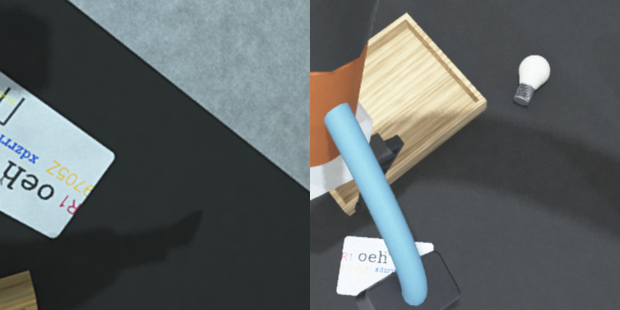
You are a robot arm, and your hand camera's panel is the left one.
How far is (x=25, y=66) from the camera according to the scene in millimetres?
177

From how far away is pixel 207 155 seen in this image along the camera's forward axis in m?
0.234

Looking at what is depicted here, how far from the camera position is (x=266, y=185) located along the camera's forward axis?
10.23 inches

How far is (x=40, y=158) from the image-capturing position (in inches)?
7.50

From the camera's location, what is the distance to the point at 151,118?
0.694 ft

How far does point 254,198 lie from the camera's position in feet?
0.847

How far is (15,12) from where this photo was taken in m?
0.169
